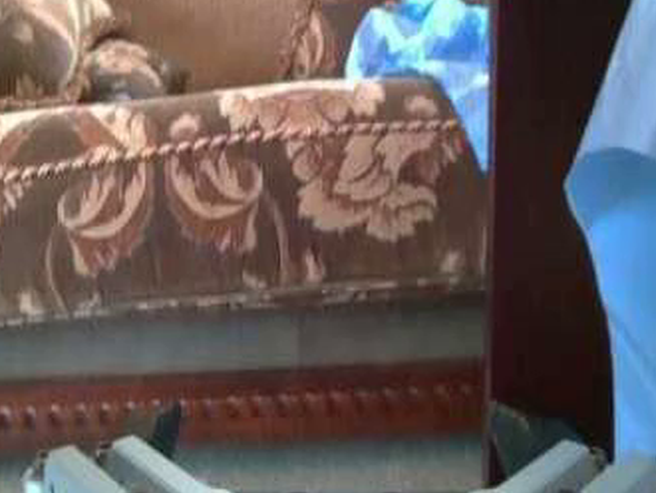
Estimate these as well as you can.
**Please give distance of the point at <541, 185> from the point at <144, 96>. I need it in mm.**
1077 millimeters

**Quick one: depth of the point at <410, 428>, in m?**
1.010 meters

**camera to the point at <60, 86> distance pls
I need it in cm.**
110.6 centimeters

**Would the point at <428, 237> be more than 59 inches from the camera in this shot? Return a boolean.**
false

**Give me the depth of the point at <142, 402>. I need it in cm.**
98.8 centimeters

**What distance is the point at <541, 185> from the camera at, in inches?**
22.4 inches

